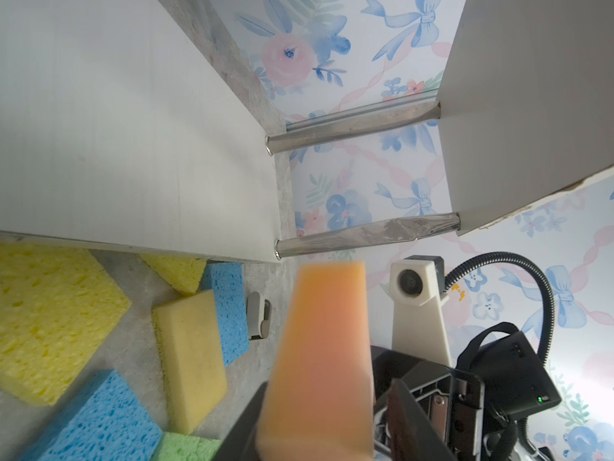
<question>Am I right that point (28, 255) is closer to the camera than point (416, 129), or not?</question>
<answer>yep</answer>
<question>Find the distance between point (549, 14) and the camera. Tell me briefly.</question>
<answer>Estimated at 150 mm.</answer>
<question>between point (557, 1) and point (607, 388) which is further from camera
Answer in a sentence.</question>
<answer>Point (607, 388) is further away.</answer>
